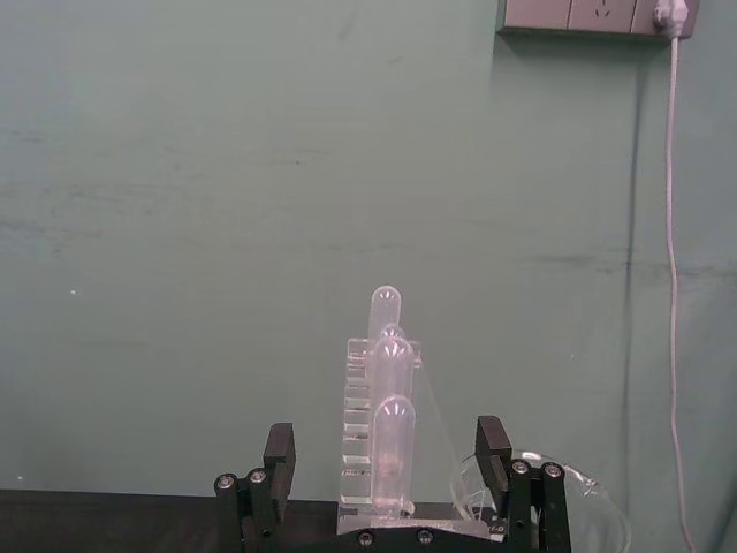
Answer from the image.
Looking through the camera, the point at (209, 480) is about 0.823 meters away.
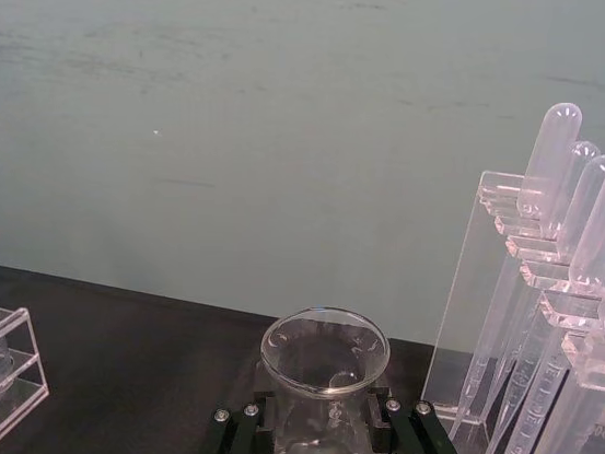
Looking through the camera, the point at (355, 334) is about 0.156 meters away.
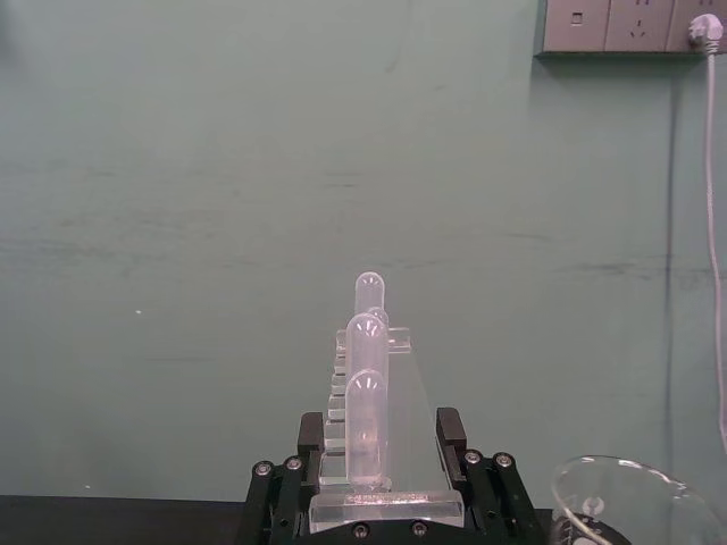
Looking through the camera, the point at (581, 427) is about 0.795 meters away.
